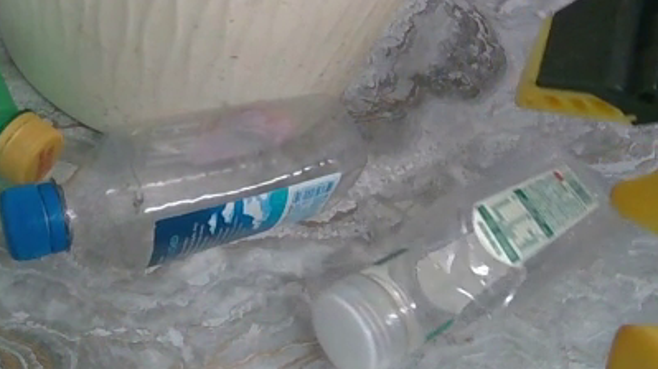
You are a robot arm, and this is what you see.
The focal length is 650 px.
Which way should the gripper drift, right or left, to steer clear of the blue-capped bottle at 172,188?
Right
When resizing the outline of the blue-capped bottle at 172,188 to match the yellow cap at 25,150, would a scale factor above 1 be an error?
Yes
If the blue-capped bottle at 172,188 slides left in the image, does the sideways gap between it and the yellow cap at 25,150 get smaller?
Yes
